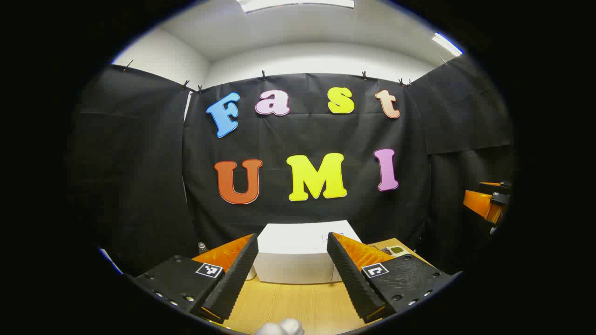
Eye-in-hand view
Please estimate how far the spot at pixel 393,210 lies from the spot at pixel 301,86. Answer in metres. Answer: 1.119 m
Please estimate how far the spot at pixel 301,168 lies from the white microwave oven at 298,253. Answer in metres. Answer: 0.536 m
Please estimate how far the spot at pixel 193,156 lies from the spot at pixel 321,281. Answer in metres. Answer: 1.024 m
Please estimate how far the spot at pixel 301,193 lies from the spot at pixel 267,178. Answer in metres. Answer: 0.215 m
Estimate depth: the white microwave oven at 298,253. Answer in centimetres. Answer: 40.4 cm
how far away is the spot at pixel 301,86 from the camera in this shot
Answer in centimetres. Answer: 86.0 cm
